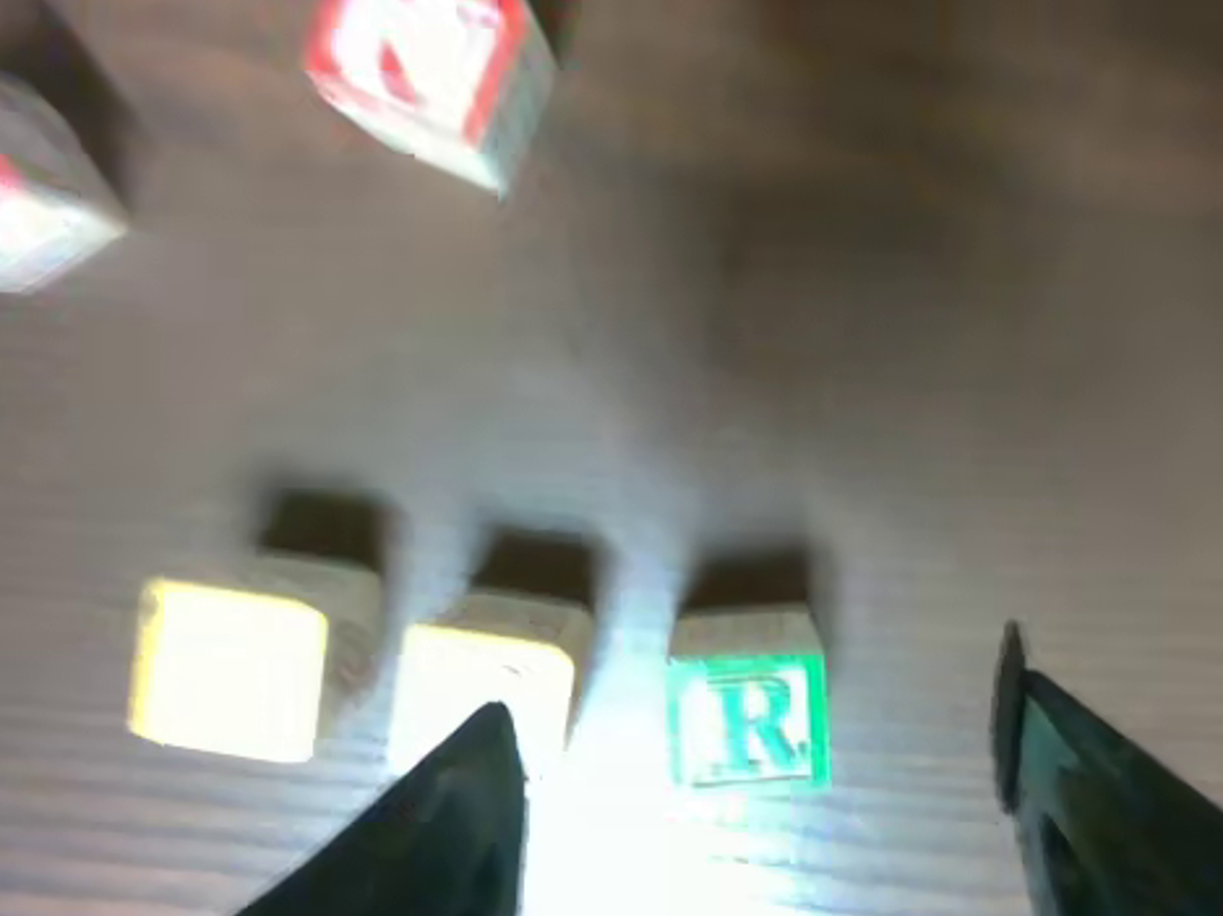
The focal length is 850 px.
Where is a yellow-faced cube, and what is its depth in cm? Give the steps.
Position in the image: (230, 661)
Edge pixels: (217, 753), (241, 590)
Size in the image = √((241 - 217)² + (753 - 590)²) = 165 px
Actual size ≈ 3.1 cm
Distance from the camera = focal length × actual size / size in the image = 850 × 3.1 / 165 = 16.0 cm
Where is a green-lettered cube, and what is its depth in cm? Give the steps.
Position in the image: (744, 656)
Edge pixels: (746, 612), (750, 787)
Size in the image = √((750 - 746)² + (787 - 612)²) = 175 px
Actual size ≈ 3.5 cm
Distance from the camera = focal length × actual size / size in the image = 850 × 3.5 / 175 = 17.0 cm
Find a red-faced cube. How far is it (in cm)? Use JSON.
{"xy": [14, 207], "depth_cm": 15.2}
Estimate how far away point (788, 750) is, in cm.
15.9
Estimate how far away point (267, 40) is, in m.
0.174
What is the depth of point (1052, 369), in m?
0.186
